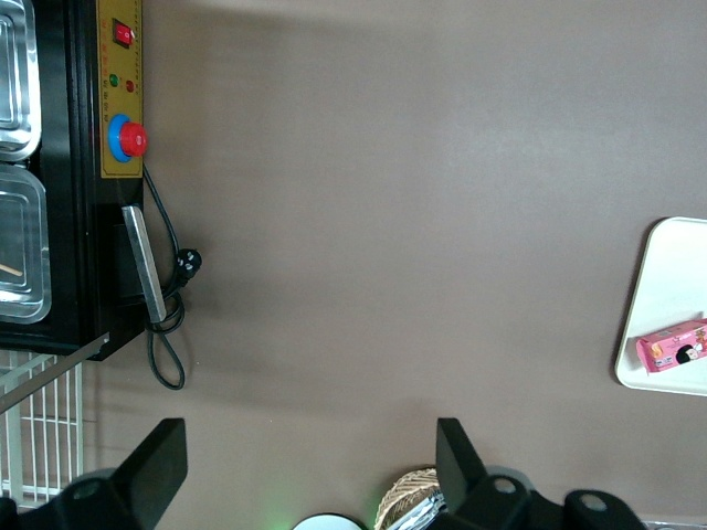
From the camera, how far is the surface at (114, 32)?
0.490 metres.
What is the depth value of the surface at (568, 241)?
0.604 metres.
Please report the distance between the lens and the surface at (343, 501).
0.703 metres.
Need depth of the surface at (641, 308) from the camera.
0.618 metres.
